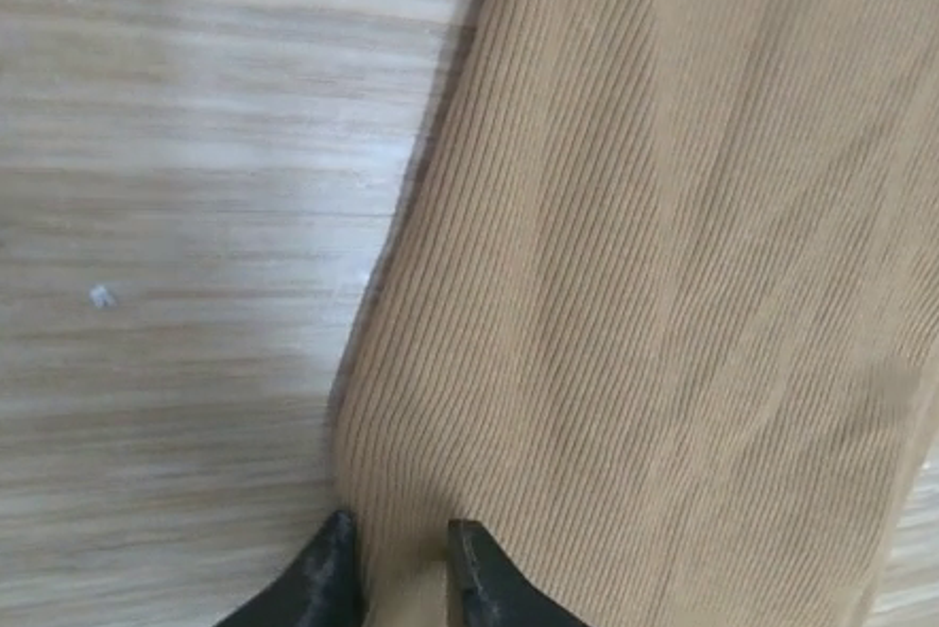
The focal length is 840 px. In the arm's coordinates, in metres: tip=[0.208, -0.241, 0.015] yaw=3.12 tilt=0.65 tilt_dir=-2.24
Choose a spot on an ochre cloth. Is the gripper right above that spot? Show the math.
Ochre cloth: pixel (753, 158)
Going straight down, the gripper lands at: (398, 526)
Gap right in the picture ≈ 0.073 m
Gap up in the picture ≈ 0.063 m
Picture right, in the arm's axes = (cos(yaw), sin(yaw)) = (cos(3.12), sin(3.12)) = (-1.000, 0.022)
Picture up, in the arm's axes = (-sin(yaw), cos(yaw)) = (-0.022, -1.000)
Move = gap right × picture right + gap up × picture up = 0.073 × (-1.000, 0.022) + 0.063 × (-0.022, -1.000) = (-0.074, -0.061) m
Target = tip + move = (0.208, -0.241) + (-0.074, -0.061) = (0.134, -0.302) m
Length of the move = √((-0.074)² + (-0.061)²) = 0.096 m
Lined up (within 0.02 m)? 0.096 ≥ 0.02, so no
